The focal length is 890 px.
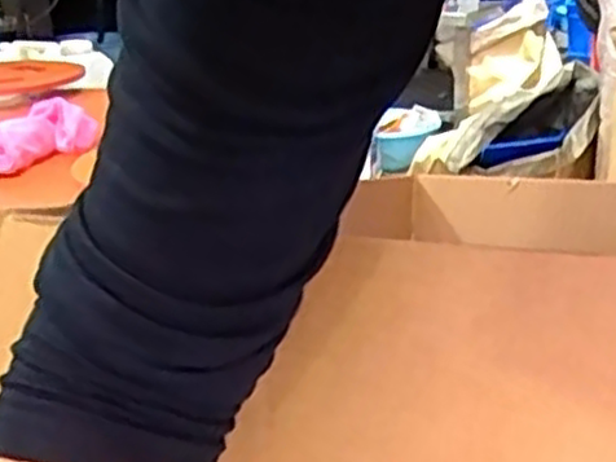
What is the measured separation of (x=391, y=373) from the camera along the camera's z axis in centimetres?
33.6

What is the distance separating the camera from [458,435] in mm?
322

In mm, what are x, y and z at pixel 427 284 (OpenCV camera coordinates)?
(44, 19, 324)

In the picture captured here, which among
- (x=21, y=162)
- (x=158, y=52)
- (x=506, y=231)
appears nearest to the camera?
(x=158, y=52)

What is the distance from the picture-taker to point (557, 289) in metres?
0.304

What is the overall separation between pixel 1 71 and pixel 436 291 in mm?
1148

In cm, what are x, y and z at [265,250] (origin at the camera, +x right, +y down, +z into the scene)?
(-1.3, 0.6, 27.4)

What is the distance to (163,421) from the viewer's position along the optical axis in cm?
31.0

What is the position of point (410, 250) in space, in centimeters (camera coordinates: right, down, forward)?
(3.8, 0.7, 32.6)

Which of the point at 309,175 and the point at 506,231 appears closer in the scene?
the point at 309,175

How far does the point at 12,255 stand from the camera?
0.430m

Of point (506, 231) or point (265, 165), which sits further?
point (506, 231)

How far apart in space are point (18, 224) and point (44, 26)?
232.5 cm

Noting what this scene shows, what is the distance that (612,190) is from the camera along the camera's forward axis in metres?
0.820

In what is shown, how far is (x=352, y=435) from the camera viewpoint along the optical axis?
0.345 metres

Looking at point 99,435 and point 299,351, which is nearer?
point 99,435

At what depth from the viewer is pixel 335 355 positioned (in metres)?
0.345

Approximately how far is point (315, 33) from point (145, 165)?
2.76 inches

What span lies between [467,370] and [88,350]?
0.133 m

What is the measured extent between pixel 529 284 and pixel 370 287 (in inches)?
2.36

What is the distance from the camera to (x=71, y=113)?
40.55 inches

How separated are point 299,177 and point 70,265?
0.086 m

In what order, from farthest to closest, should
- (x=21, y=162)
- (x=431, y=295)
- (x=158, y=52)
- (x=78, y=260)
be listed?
1. (x=21, y=162)
2. (x=431, y=295)
3. (x=78, y=260)
4. (x=158, y=52)
